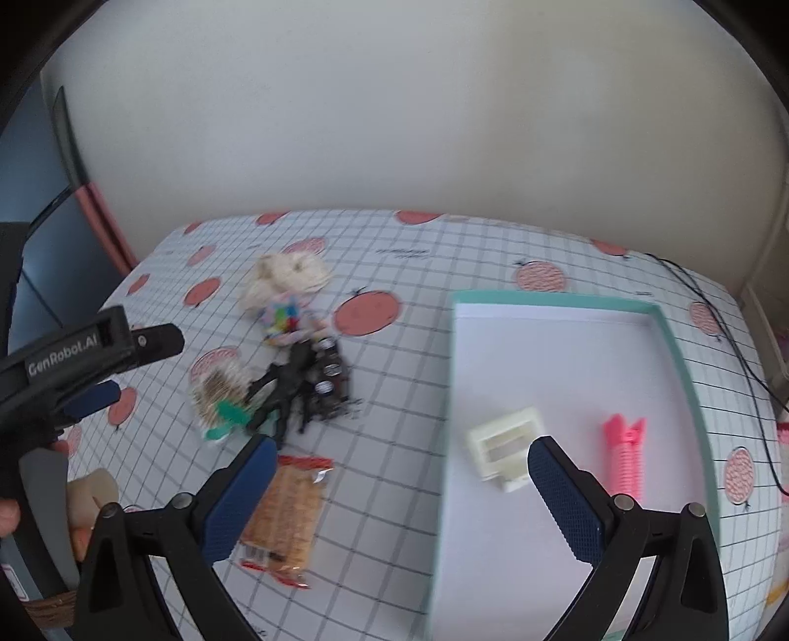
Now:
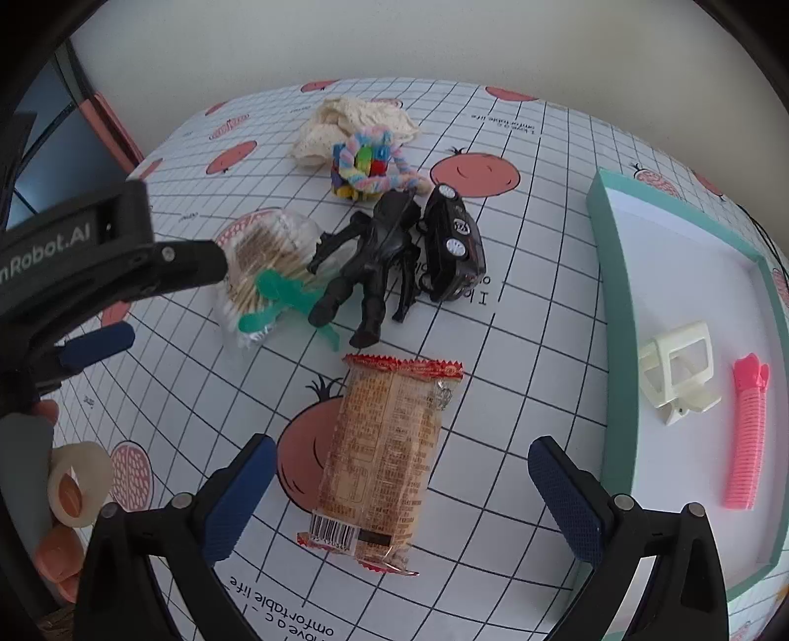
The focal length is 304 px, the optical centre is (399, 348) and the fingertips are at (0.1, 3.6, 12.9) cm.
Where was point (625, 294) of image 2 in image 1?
[448, 399]
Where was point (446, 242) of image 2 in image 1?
[319, 384]
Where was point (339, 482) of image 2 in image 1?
[258, 525]
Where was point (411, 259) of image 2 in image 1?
[308, 391]
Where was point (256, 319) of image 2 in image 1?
[218, 431]
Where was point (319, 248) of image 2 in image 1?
[250, 389]
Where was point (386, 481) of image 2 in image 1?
[283, 525]
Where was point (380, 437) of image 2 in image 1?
[280, 501]
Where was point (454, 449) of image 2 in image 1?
[332, 512]
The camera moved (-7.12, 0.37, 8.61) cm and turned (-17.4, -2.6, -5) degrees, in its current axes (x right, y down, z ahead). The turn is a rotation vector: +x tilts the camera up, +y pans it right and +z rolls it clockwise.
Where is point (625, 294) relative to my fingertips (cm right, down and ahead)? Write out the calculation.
Match in image 1: (448, 399)
Lens distortion: too large to triangulate
Estimated depth ~ 12.3 cm
Right of the camera ~ 11.6 cm
Down from the camera ~ -2.8 cm
Offset = (right, down, depth) - fingertips = (11.6, -2.8, 12.3) - (0.1, 3.6, 12.9) = (11.5, -6.4, -0.6) cm
Between the fingers? no
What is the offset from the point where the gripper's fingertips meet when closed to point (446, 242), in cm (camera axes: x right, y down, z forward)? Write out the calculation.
Match in image 1: (319, 384)
Lens distortion: small
With the camera's turn undone = (319, 384) rotated by (17.4, 2.6, 5) degrees = (334, 284)
Disparity in x = 334 - 446 = -112 px
Pixels from centre = 334 - 399 = -65 px
Depth = (focal length * move right - pixels from centre * move ahead) / disparity = (304 * (-7.12) - (-65) * 8.61) / (-112) = (-2164.48 - (-559.65)) / (-112) = -1604.83 / (-112) = 14.3 cm
Right of the camera ~ 2.3 cm
Down from the camera ~ -5.2 cm
Offset = (right, down, depth) - fingertips = (2.3, -5.2, 14.3) - (0.1, 3.6, 12.9) = (2.2, -8.8, 1.4) cm
Between the fingers? no
